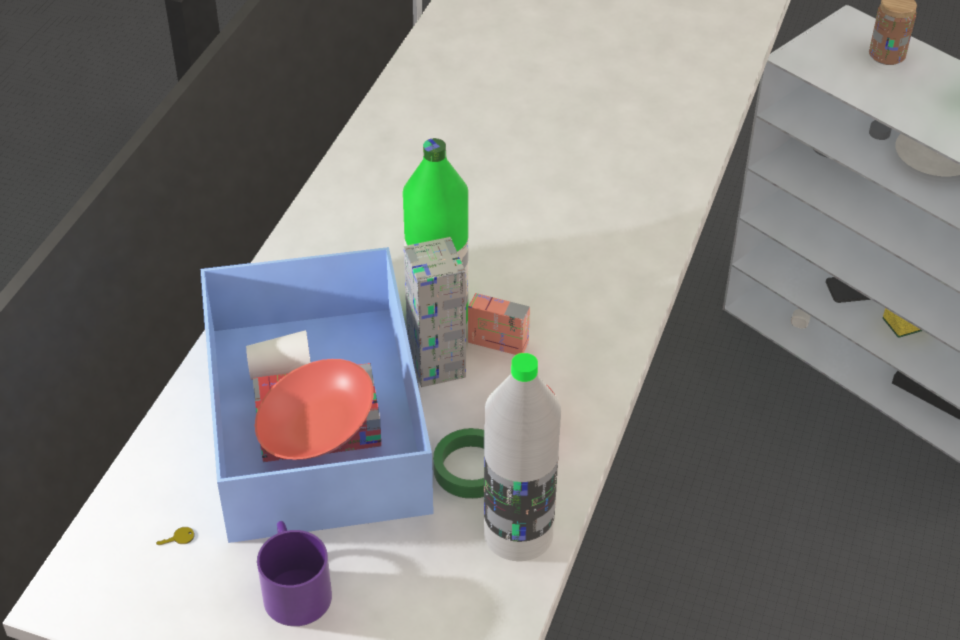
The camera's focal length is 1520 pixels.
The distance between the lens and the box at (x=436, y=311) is 2.00 meters.
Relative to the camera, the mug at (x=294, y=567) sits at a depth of 1.87 meters.
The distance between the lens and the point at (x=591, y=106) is 2.55 meters.
